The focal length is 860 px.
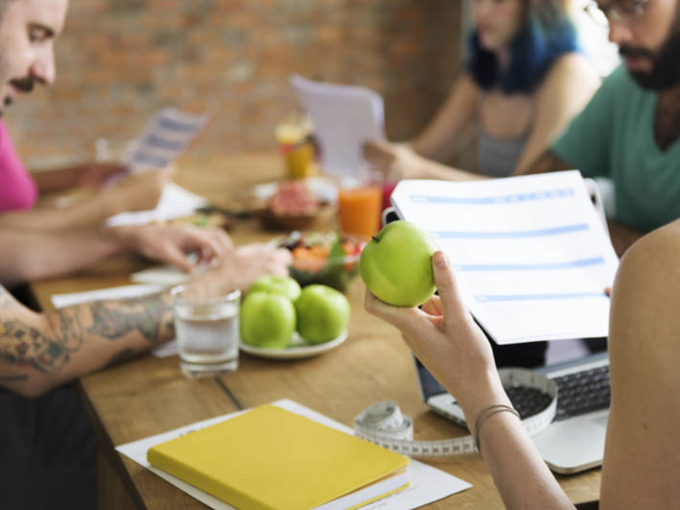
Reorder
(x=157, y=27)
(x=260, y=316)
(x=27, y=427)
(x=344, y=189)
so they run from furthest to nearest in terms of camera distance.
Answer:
(x=157, y=27) → (x=344, y=189) → (x=27, y=427) → (x=260, y=316)

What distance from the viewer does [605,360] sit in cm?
123

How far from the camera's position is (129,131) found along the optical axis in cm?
509

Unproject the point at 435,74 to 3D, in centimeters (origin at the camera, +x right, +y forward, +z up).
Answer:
(61, 554, 115)

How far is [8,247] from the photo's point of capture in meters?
1.83

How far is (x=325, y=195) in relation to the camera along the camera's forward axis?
245 centimetres

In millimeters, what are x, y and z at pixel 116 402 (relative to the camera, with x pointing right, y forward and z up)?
(-312, 1200, -206)

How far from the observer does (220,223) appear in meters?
2.14

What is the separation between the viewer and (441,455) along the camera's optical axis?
101cm

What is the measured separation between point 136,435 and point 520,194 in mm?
589

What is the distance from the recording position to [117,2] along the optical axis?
4841 millimetres

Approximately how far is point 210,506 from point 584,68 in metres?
2.16

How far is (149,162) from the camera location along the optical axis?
2.62 metres

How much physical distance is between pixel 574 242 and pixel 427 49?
449 cm

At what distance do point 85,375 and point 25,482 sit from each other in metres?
0.30

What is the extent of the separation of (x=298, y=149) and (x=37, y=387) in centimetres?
165

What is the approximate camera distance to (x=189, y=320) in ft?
4.20

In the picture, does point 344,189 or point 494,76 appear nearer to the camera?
point 344,189

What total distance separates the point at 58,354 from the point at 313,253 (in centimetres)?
52

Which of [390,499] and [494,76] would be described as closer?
[390,499]

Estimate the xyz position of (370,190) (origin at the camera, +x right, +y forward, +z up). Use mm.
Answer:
(72, 2061, 154)

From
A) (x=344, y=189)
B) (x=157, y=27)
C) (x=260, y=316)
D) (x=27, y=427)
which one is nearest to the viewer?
(x=260, y=316)

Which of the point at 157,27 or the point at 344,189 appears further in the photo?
the point at 157,27
